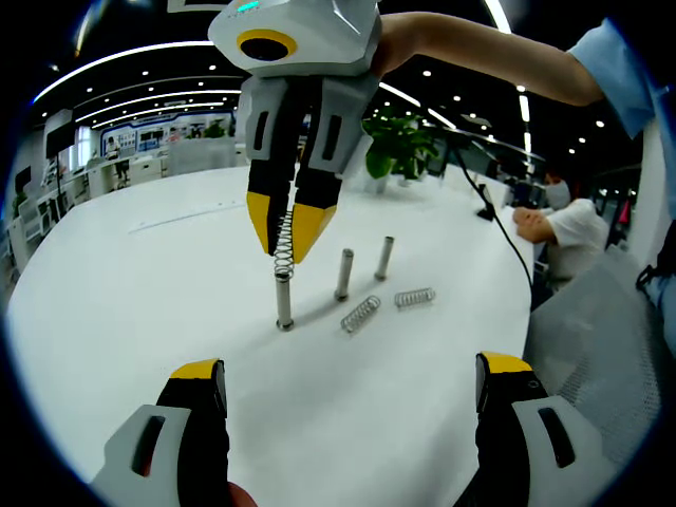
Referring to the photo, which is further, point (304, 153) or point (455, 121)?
point (455, 121)

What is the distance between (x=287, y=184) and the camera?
15.2 centimetres

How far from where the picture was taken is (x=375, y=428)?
0.413 ft

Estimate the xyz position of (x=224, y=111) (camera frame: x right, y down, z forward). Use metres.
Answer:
(-3.373, -3.983, 4.515)

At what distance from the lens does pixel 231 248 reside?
30.7 cm

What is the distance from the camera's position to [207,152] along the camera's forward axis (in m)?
1.054

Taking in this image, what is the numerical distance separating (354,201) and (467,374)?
1.721ft

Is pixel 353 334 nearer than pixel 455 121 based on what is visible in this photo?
Yes

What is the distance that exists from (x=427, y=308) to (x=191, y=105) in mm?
7079

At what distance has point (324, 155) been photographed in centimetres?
12.0

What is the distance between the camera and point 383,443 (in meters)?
0.115

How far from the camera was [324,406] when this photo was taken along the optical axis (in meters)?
0.139

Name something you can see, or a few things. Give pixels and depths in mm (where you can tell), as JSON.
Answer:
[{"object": "seated person", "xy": [565, 227]}, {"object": "spring", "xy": [283, 246], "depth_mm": 166}]

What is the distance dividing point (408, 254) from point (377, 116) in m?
0.478

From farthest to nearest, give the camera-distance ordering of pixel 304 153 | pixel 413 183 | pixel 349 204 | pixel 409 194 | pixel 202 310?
pixel 413 183
pixel 409 194
pixel 349 204
pixel 202 310
pixel 304 153

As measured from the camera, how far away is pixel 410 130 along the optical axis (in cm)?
58.2

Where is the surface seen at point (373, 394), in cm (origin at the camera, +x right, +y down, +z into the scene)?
(2.0, 10.9, 15.2)

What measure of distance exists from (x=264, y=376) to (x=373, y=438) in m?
0.096
